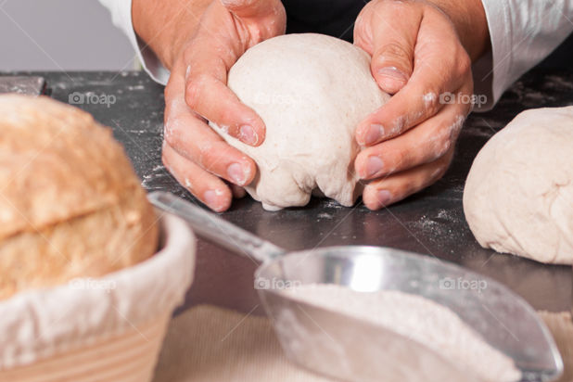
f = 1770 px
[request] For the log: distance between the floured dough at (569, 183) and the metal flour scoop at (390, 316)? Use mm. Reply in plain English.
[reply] About 204mm, straight-line.
